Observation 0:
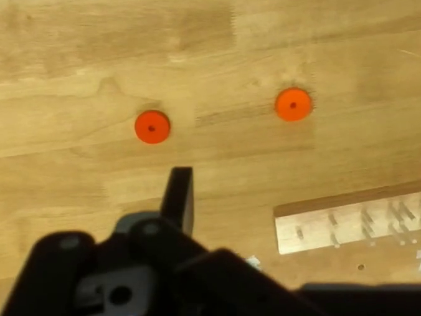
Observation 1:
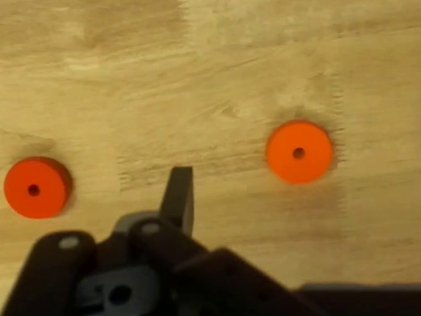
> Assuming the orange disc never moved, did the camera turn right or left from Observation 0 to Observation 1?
left
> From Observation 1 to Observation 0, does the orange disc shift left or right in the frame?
left
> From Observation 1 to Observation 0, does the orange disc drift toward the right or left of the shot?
left
